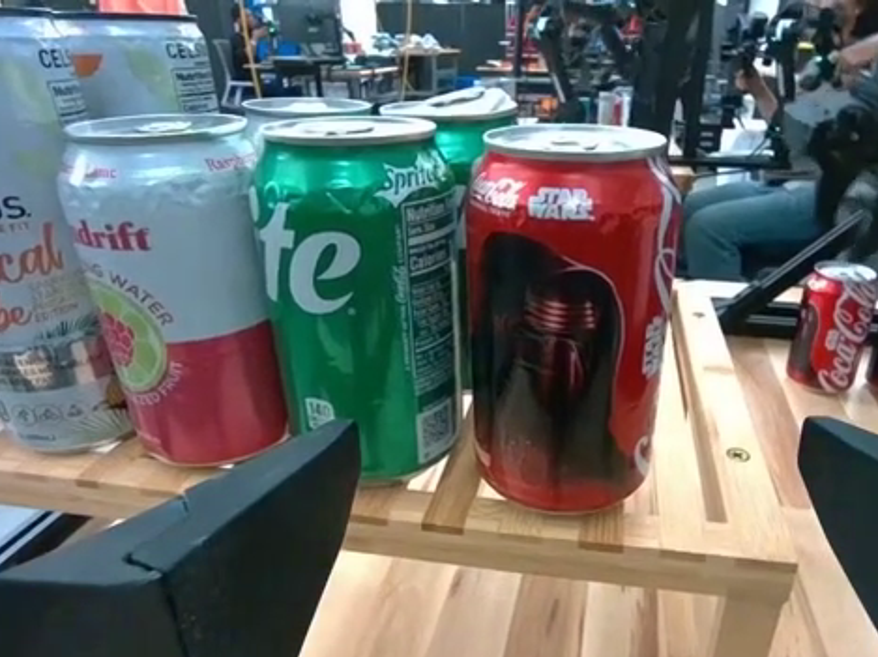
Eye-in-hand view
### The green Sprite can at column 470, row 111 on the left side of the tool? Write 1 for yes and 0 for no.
1

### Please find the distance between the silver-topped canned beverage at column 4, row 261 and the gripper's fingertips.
0.210 m

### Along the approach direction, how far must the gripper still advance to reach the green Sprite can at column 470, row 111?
0.146 m

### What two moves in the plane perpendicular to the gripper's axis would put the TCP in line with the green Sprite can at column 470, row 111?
0.033 m left; 0.059 m up

